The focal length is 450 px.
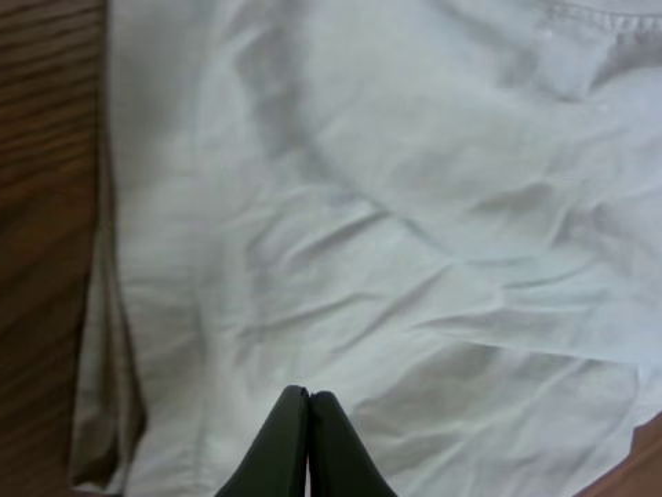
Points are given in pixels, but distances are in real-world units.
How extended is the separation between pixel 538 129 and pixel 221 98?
14.3cm

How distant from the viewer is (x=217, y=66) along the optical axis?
0.15 meters

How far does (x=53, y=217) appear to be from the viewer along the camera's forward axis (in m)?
0.15

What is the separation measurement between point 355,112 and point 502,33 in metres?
0.07

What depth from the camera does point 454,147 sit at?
0.639 ft

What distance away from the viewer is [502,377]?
24.3 centimetres

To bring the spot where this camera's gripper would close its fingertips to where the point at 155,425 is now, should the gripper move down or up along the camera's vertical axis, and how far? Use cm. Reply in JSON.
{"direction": "down", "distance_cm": 4.0}

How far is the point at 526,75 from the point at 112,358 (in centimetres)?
20.7

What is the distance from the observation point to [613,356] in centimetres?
26.9

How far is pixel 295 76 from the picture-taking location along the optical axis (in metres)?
0.16

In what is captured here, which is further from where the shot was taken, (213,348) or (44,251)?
(213,348)

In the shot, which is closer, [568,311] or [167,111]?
[167,111]

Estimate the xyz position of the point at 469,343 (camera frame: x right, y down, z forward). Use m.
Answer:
(0.070, 0.048, 0.229)

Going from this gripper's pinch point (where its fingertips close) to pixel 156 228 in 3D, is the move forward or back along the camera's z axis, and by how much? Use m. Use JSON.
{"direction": "forward", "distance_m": 0.066}

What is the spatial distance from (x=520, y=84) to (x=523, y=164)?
3.6 cm

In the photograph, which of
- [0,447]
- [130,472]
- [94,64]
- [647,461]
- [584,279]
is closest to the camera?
[94,64]

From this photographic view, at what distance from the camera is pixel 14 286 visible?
150mm

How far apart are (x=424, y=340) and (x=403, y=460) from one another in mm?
69

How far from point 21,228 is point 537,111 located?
213 mm

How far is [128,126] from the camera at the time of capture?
148mm

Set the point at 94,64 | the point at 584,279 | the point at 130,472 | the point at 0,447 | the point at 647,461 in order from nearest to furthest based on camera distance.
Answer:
the point at 94,64, the point at 0,447, the point at 130,472, the point at 584,279, the point at 647,461

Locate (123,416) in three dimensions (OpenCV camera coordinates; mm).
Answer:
(-85, 68, 178)

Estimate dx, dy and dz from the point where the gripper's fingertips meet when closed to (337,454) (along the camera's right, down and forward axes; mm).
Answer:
(6, -4, -30)

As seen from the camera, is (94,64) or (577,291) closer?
(94,64)

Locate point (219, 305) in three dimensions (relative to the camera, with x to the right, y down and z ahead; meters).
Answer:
(-0.045, 0.023, 0.178)

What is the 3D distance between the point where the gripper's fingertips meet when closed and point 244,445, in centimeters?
12.6

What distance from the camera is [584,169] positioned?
0.22 m
